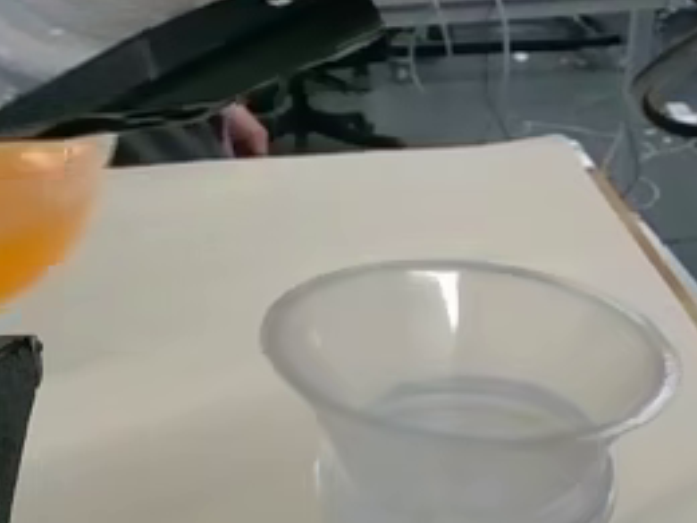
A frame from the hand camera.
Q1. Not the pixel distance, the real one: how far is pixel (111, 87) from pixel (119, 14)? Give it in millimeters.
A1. 11 mm.

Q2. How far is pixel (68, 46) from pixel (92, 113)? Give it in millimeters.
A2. 11 mm.

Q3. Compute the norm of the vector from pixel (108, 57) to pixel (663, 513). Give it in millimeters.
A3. 237 mm.

